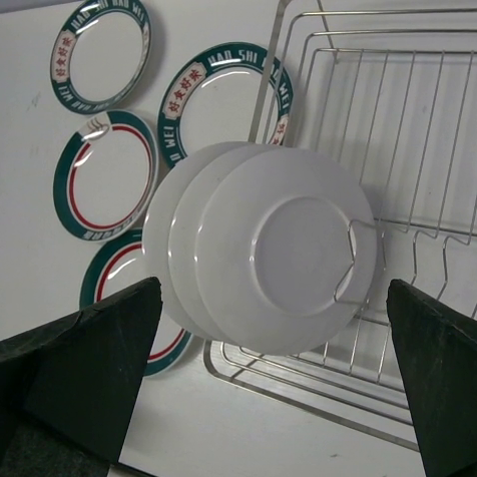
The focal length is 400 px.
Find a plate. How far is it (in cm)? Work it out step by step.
Position in the image: (96, 204)
Opposite edges: (78, 236), (134, 115)
Size in pixels = √((134 − 78)² + (236 − 115)²) = 133 px
Actual size ≈ 19.6 cm
Distance from the camera = focal length × actual size / size in pixels = 400 × 19.6 / 133 = 58.9 cm
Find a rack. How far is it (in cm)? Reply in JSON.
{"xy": [455, 110], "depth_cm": 42.5}
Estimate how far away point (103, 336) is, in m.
0.10
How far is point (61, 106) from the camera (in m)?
0.65
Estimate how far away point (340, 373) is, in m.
0.44
